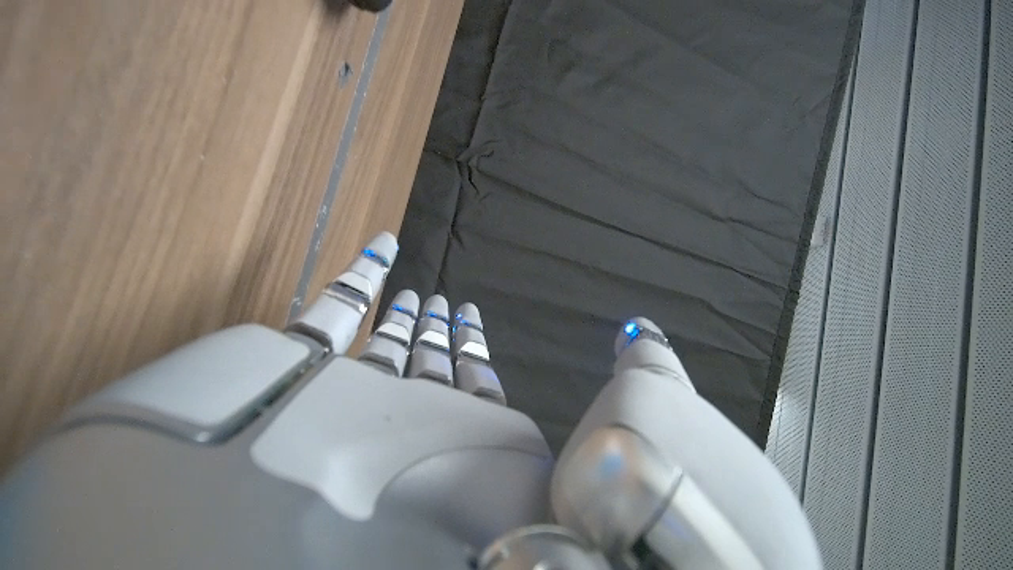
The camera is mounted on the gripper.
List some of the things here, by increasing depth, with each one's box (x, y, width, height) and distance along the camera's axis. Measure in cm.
wooden cabinet: [0, 0, 462, 470]; 12.5 cm
black fabric sheet: [385, 0, 468, 450]; 68.8 cm
grey perforated metal panel: [804, 0, 111, 570]; 122.3 cm
grey perforated metal panel: [766, 79, 86, 417]; 140.4 cm

